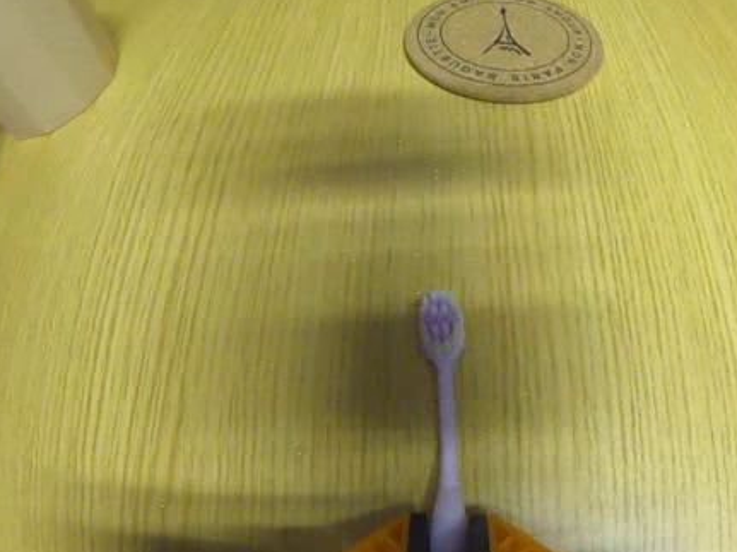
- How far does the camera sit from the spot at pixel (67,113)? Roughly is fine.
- 24 cm
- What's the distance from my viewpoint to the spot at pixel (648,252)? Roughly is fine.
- 17 cm
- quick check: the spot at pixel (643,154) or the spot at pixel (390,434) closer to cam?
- the spot at pixel (390,434)
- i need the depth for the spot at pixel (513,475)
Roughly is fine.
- 14 cm
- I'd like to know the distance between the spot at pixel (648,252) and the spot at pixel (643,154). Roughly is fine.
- 5 cm
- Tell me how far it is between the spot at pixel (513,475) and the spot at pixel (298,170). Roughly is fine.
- 14 cm
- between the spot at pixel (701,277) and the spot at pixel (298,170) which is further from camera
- the spot at pixel (298,170)
